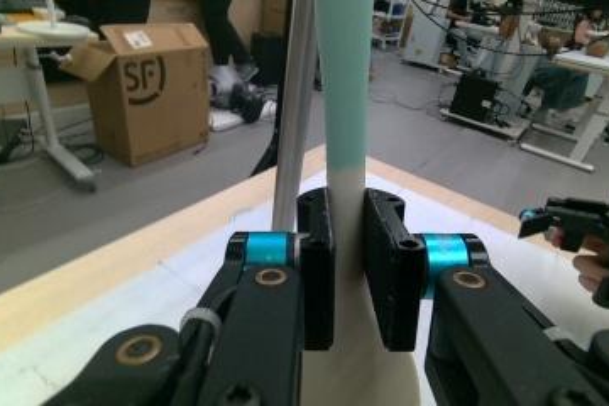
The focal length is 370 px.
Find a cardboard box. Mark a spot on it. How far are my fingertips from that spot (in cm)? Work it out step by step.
Where the fingertips would meet: at (342, 227), depth ~ 11.4 cm
Cardboard box: at (142, 68), depth ~ 163.2 cm
Ahead = object depth - fingertip depth = 163.2 - 11.4 = 151.8 cm
Right of the fingertips ~ -76.2 cm
Down from the fingertips ~ -60.9 cm
Straight-line distance = sqrt(ahead**2 + right**2 + down**2) = sqrt(151.8**2 + (-76.2)**2 + (-60.9)**2) = 180.4 cm
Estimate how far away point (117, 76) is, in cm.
156.5
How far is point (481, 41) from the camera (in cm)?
476.5
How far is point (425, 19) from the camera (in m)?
4.86
